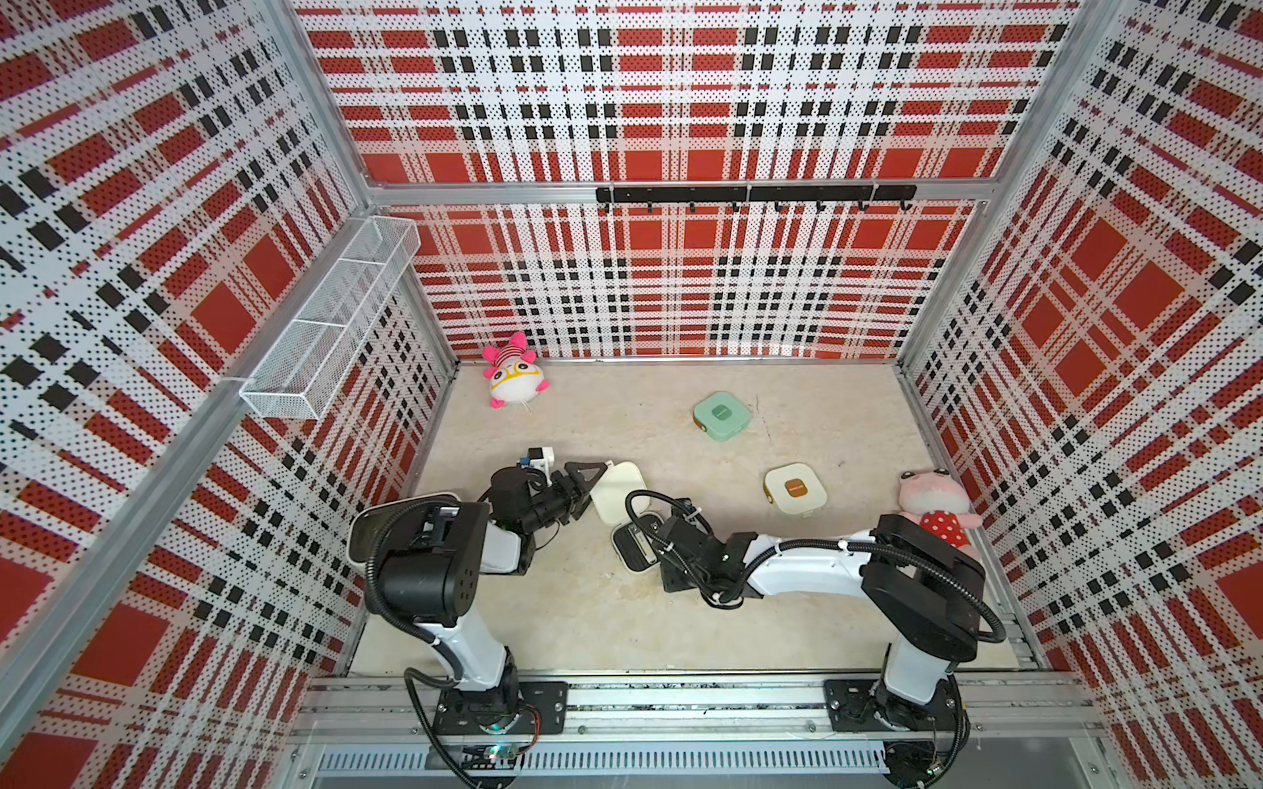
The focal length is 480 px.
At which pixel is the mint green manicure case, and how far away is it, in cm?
(722, 415), 109.1 cm
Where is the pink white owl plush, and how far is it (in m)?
(514, 376), 1.103 m
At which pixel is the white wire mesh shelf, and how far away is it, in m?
(301, 375), 0.697 m
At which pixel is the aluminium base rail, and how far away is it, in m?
(652, 727), 0.743 m
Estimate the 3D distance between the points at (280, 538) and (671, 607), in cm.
62.3
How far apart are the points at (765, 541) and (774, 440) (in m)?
0.49
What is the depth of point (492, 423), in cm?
111.1
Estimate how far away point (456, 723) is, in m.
0.73
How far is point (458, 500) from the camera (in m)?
0.91
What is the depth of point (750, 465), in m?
1.05
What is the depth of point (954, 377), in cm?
109.1
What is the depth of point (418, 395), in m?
1.14
